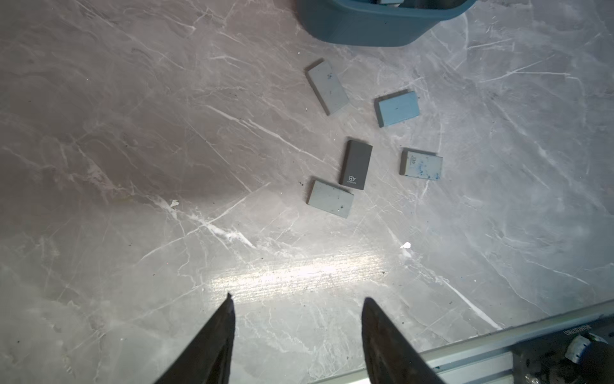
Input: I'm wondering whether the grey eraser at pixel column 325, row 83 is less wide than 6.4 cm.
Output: yes
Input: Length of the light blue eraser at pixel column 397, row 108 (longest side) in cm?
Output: around 4.8 cm
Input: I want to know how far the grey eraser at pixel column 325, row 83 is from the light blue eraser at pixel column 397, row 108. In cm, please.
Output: It comes to 8.2 cm.
